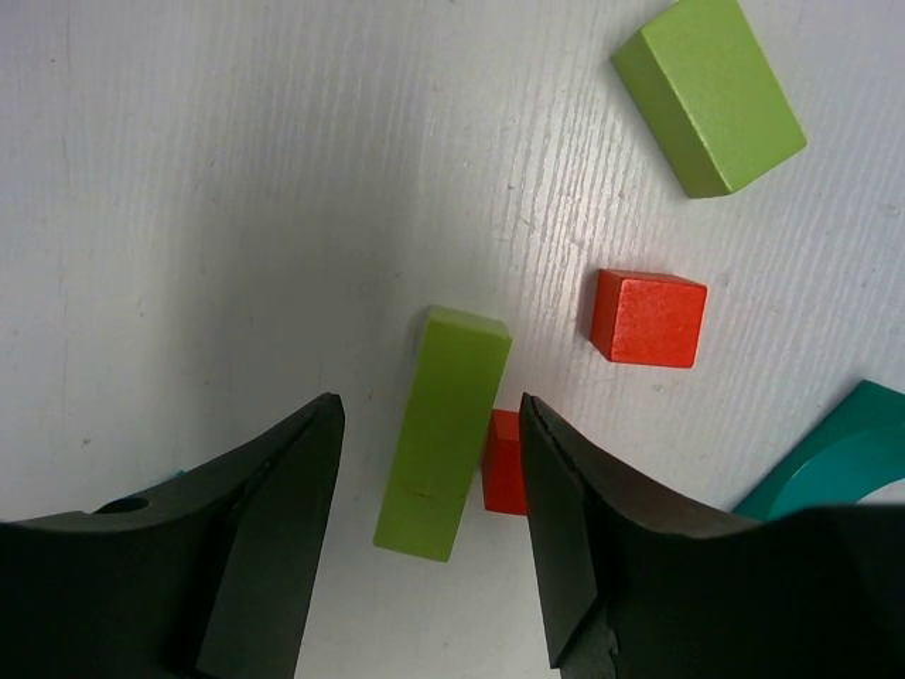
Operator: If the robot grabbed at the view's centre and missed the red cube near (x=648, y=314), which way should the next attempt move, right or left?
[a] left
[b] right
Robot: [b] right
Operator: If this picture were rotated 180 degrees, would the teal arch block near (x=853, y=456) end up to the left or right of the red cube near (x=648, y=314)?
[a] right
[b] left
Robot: [b] left
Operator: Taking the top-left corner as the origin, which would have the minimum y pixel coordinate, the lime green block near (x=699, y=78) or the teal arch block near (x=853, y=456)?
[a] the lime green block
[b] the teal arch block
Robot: [a] the lime green block
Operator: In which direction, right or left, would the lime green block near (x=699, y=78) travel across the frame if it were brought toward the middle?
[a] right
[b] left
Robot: [b] left
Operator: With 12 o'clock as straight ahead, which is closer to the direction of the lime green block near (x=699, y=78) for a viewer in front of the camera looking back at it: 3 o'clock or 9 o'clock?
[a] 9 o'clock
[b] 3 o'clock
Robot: [a] 9 o'clock
